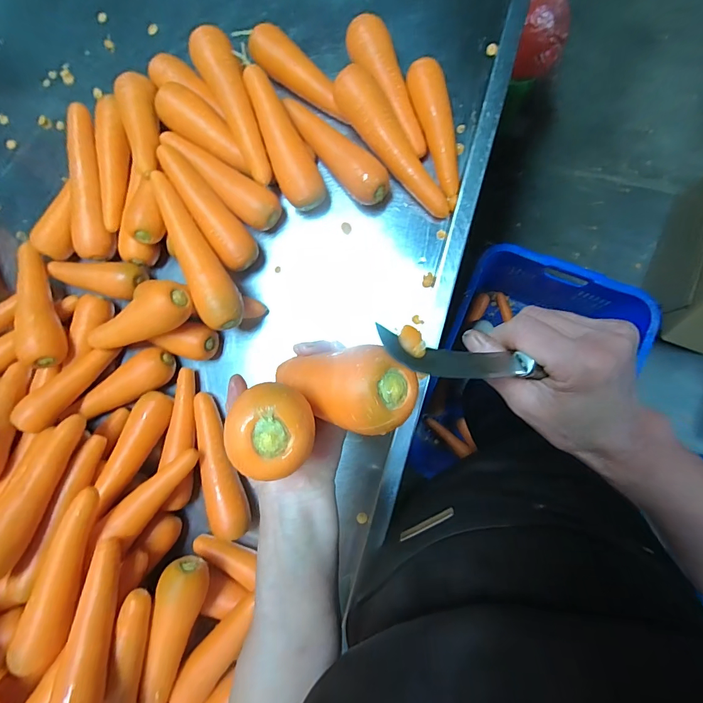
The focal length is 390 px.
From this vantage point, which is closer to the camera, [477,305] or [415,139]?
[415,139]

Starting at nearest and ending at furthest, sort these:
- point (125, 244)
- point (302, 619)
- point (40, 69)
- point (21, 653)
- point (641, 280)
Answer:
point (302, 619) → point (21, 653) → point (125, 244) → point (40, 69) → point (641, 280)

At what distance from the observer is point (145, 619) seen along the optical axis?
0.423 m

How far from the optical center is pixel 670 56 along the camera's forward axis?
55.38 inches

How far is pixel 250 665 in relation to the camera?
0.292 m

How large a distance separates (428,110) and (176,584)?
0.632 m

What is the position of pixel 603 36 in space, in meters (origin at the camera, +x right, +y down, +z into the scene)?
(0.937, -1.171, 1.449)

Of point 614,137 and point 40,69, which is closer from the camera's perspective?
point 40,69

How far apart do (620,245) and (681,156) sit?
41.7cm

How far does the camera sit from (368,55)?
19.51 inches

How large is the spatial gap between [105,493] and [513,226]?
4.192 feet

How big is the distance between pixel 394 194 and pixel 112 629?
592 mm

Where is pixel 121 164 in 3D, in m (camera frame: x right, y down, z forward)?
(-0.328, -0.267, 0.555)

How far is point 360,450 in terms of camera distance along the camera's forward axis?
1.644 ft

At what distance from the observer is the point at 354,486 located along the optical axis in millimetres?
496

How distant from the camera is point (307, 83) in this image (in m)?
0.520

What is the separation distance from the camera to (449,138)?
48.6cm

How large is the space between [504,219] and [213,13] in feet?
3.168

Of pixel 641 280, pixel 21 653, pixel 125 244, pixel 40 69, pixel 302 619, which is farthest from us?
pixel 641 280

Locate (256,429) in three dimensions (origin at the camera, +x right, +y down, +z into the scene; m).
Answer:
(-0.050, 0.041, 0.206)

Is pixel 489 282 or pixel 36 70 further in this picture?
pixel 489 282

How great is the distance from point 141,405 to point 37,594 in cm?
21.8

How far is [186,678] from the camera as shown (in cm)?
45.3
